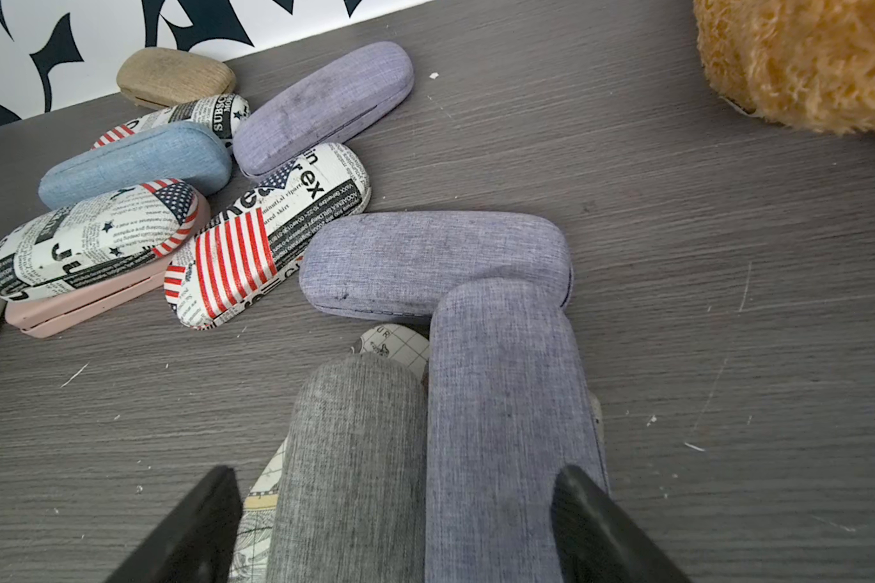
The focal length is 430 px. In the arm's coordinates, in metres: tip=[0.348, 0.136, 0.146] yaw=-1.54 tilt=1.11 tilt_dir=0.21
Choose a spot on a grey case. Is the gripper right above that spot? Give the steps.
Grey case: at (348, 491)
Going straight down, the gripper lands at: (463, 512)
Gap right in the picture ≈ -0.042 m
Gap up in the picture ≈ 0.006 m
Picture right, in the arm's axes = (cos(yaw), sin(yaw)) = (cos(-1.54), sin(-1.54)) = (0.031, -1.000)
Picture up, in the arm's axes = (-sin(yaw), cos(yaw)) = (1.000, 0.031)
Move = gap right * picture right + gap up * picture up = -0.042 * (0.031, -1.000) + 0.006 * (1.000, 0.031) = (0.005, 0.042) m
New position = tip + move = (0.348, 0.136) + (0.005, 0.042) = (0.353, 0.178) m
Distance to move = sqrt(0.005^2 + 0.042^2) = 0.042 m
Lined up (within 0.02 m)? 0.042 >= 0.02, so no
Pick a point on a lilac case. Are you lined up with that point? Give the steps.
Lilac case: at (502, 451)
Going straight down, the gripper lands at: (463, 512)
Gap right in the picture ≈ 0.015 m
Gap up in the picture ≈ 0.017 m
Picture right, in the arm's axes = (cos(yaw), sin(yaw)) = (cos(-1.54), sin(-1.54)) = (0.031, -1.000)
Picture up, in the arm's axes = (-sin(yaw), cos(yaw)) = (1.000, 0.031)
Move = gap right * picture right + gap up * picture up = 0.015 * (0.031, -1.000) + 0.017 * (1.000, 0.031) = (0.017, -0.014) m
New position = tip + move = (0.348, 0.136) + (0.017, -0.014) = (0.365, 0.122) m
Distance to move = sqrt(0.017^2 + (-0.014)^2) = 0.022 m
Lined up (within 0.02 m)? 0.022 >= 0.02, so no
